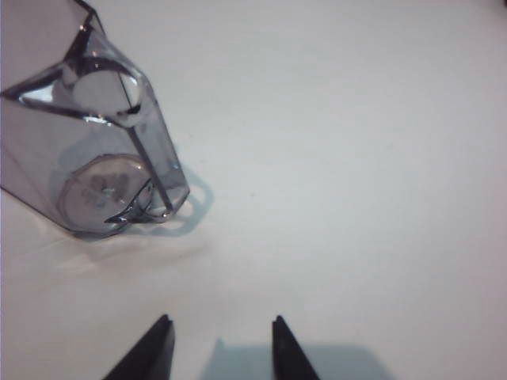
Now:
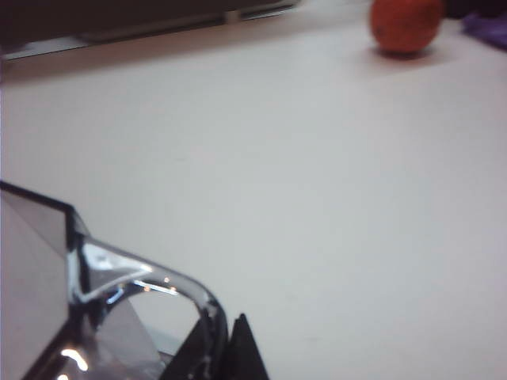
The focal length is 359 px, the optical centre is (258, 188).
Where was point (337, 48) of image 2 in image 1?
out of view
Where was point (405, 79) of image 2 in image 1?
out of view
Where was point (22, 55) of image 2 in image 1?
out of view
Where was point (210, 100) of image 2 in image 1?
out of view
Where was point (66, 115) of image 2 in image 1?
out of view
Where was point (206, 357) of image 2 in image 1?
on the gripper
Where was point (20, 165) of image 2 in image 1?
out of view
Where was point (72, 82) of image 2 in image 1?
out of view
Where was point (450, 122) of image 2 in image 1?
out of view
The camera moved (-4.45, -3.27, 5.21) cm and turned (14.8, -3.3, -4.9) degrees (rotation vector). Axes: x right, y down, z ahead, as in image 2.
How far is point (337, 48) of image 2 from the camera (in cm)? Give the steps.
Same point in image 1: out of view, so can't triangulate
Depth ≈ 45.2 cm
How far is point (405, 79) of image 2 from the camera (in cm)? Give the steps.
Same point in image 1: out of view, so can't triangulate
Depth ≈ 37.0 cm
